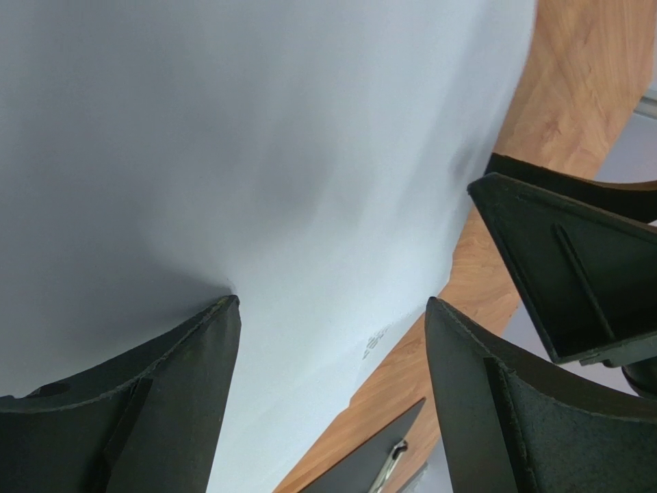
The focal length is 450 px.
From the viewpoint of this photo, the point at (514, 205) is 7.1 inches away.
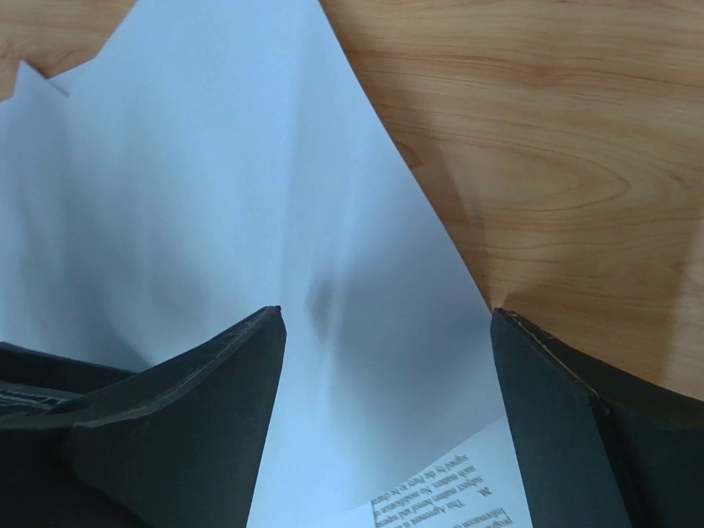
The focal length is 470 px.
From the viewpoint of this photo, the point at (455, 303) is 6.0 inches away.
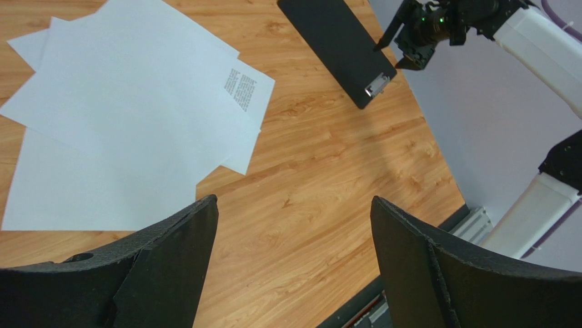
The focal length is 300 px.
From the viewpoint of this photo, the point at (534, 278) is 1.9 inches away.
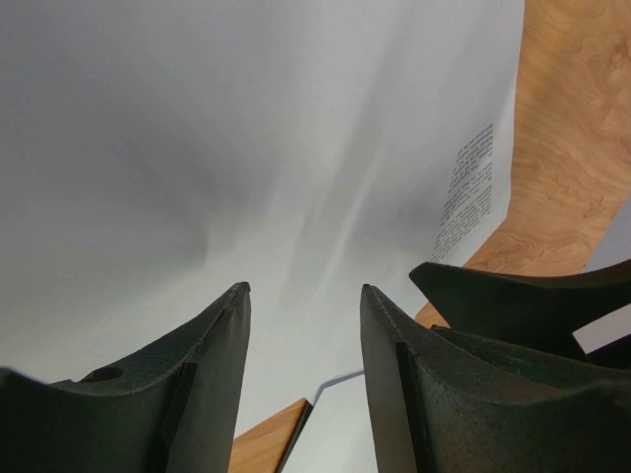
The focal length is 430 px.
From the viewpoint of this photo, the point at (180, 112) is 4.9 inches away.
